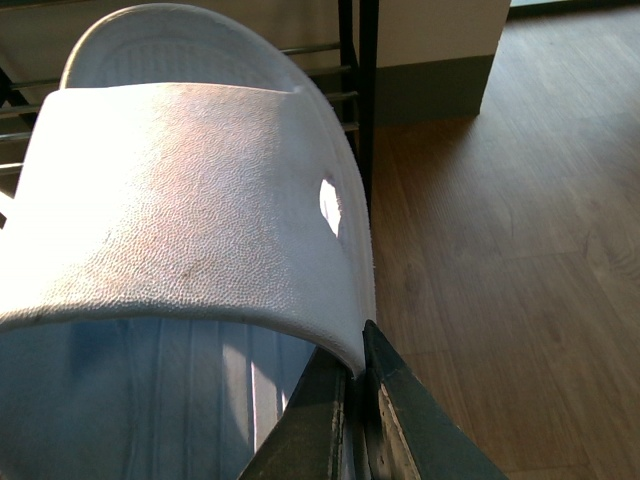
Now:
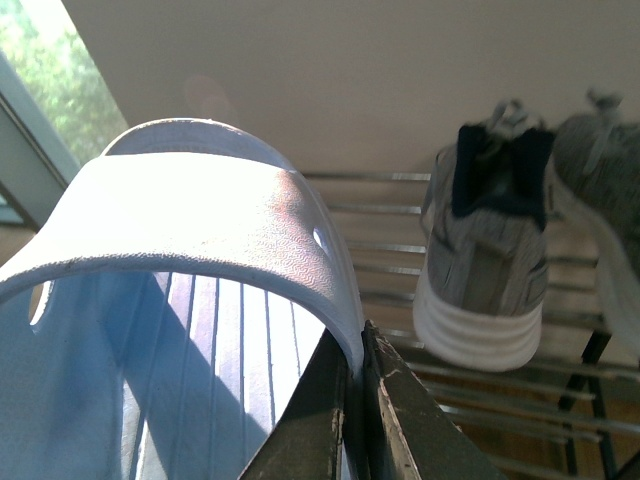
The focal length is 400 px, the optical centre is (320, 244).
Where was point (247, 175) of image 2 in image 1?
moved
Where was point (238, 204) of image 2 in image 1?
moved
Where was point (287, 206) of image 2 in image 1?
moved
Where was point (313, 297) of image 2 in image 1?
moved
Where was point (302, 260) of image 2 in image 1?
moved
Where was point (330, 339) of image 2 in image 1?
on the gripper
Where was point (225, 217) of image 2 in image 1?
moved
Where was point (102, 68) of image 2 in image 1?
out of view
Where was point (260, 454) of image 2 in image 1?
on the gripper
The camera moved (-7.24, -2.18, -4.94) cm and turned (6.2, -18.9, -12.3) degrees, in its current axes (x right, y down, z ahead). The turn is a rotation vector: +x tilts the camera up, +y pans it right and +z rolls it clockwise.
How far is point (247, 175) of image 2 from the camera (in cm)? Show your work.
Same point in image 1: it moved, so can't triangulate
Depth ≈ 10.0 cm
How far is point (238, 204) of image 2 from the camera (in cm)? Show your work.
Same point in image 1: it moved, so can't triangulate
Depth ≈ 8.8 cm
